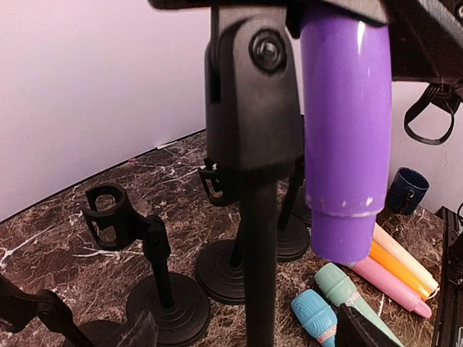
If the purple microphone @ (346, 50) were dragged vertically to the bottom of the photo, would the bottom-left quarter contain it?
no

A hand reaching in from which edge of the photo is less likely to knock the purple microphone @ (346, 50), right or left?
left

